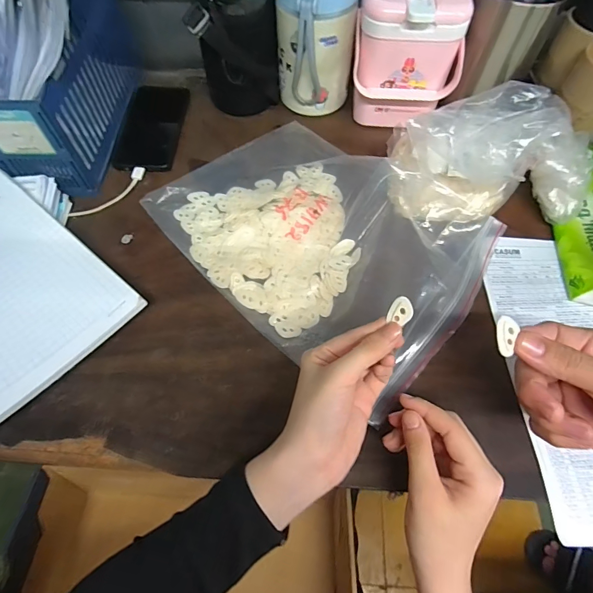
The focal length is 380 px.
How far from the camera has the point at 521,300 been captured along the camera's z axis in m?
0.403

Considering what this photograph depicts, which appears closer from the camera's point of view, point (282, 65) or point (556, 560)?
point (282, 65)

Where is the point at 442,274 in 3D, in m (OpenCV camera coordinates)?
(0.134, -0.020, 0.348)

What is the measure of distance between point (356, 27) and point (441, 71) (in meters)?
0.115

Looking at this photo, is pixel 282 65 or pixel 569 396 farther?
pixel 282 65

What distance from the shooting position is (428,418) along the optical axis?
0.284 meters

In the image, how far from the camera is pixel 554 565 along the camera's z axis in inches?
34.59

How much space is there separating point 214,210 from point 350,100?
0.847ft

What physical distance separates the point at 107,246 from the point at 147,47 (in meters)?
0.338

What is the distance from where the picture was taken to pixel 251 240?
424mm

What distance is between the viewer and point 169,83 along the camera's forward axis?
58.1 cm

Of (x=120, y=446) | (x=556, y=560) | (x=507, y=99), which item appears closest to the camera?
(x=120, y=446)

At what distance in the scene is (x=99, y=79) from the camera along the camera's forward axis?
47.2cm

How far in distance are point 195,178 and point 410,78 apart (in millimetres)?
290

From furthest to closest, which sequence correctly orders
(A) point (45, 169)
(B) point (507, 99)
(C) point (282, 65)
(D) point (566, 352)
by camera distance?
(C) point (282, 65), (A) point (45, 169), (B) point (507, 99), (D) point (566, 352)

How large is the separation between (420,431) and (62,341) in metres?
0.327

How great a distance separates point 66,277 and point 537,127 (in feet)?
1.630

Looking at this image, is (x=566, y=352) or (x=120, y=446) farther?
(x=120, y=446)

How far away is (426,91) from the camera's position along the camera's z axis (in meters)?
0.472

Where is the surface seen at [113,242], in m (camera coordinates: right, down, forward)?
(-0.210, -0.062, 0.436)

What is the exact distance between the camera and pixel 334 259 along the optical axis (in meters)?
0.413

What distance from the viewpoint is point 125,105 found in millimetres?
533

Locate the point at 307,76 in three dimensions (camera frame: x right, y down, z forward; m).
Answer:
(0.014, -0.279, 0.482)
